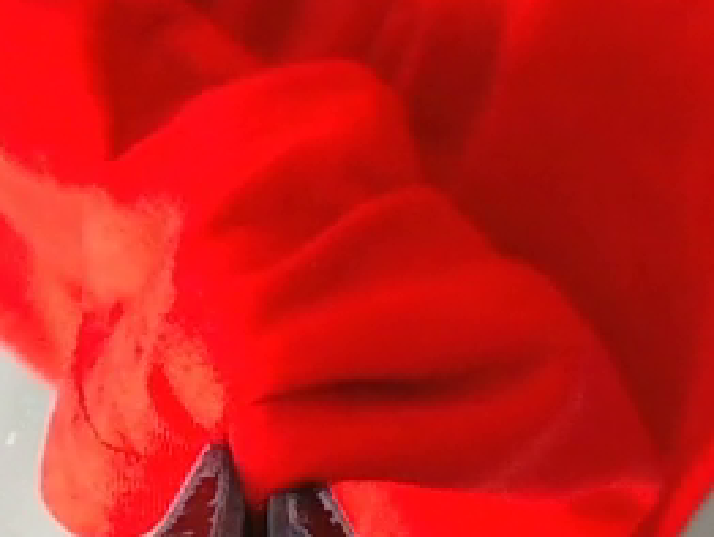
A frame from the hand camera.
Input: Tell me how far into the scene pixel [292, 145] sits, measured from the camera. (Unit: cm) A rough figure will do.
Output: 17 cm.
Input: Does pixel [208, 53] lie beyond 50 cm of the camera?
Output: No.
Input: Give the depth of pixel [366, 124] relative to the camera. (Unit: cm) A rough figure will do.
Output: 18 cm.
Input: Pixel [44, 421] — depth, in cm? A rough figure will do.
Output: 36 cm.
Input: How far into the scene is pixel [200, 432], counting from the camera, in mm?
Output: 146 mm.
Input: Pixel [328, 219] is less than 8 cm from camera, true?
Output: No.
